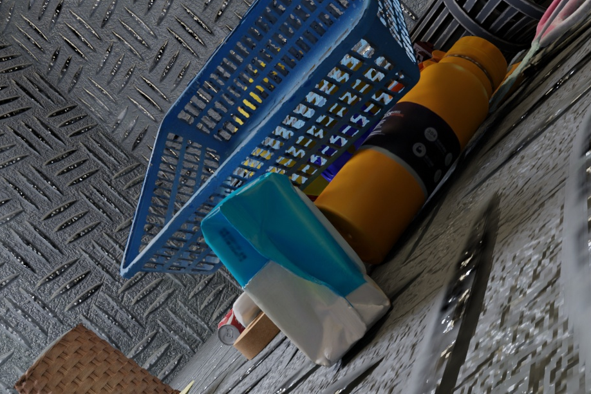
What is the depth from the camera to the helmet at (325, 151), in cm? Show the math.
Edges: (358, 57), (247, 177)
Actual size parallel to the image plane ≈ 21.8 cm
Apparent size = √((358 - 247)² + (177 - 57)²) = 163 px
Focal length ≈ 590 px
Depth = focal length · actual size / apparent size = 590 · 21.8 / 163 = 78.9 cm
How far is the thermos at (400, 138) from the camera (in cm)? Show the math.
Edges: (499, 49), (342, 237)
Actual size parallel to the image plane ≈ 22.2 cm
Apparent size = √((499 - 342)² + (237 - 49)²) = 245 px
Depth = focal length · actual size / apparent size = 590 · 22.2 / 245 = 53.5 cm
